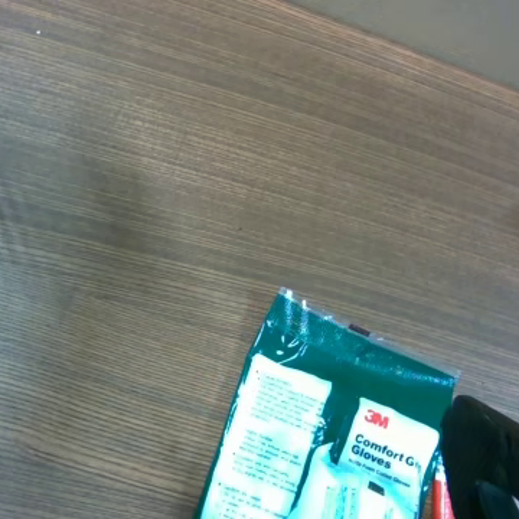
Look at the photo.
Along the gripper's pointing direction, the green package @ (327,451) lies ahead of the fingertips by 0.13 m.
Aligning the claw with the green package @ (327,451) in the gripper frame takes 0.08 m right and 0.15 m down.
